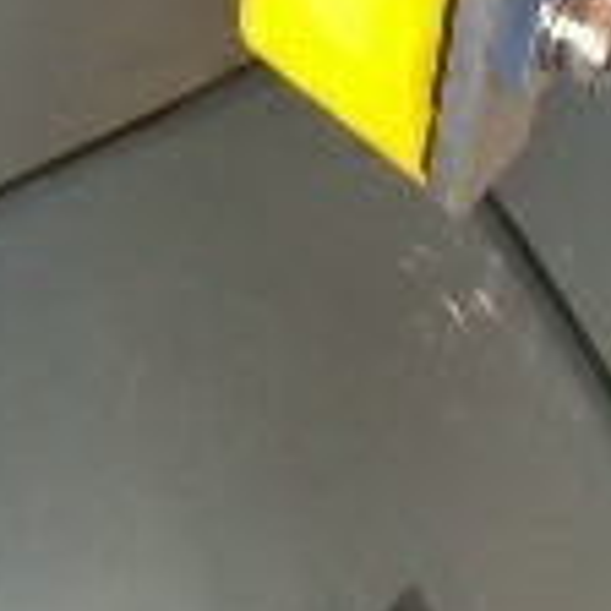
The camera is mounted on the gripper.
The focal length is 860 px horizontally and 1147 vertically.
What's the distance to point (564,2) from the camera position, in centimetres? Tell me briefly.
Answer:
The range from the camera to point (564,2) is 10.4 cm.
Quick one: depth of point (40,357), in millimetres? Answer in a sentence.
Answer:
Seen from the camera, point (40,357) lies at a depth of 359 mm.
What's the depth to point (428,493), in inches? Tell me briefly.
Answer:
Point (428,493) appears at a camera distance of 13.8 in.
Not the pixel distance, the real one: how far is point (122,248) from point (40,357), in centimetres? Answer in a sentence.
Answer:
In the real scene, point (122,248) and point (40,357) are separated by 5.1 cm, point to point.
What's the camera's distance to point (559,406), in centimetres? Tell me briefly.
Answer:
The camera sees point (559,406) at a depth of 36.8 cm.
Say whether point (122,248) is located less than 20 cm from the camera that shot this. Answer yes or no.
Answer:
no
